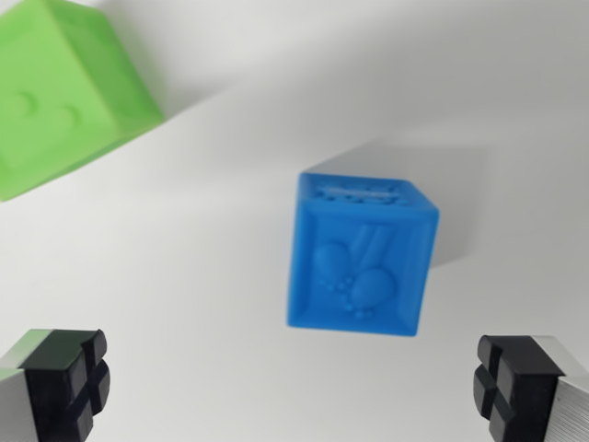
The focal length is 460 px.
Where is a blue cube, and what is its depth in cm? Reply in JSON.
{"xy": [364, 230], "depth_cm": 18.3}
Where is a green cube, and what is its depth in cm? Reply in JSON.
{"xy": [76, 100], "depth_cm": 16.6}
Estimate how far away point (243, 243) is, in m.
0.24
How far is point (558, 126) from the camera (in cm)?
22.0
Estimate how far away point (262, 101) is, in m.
0.22
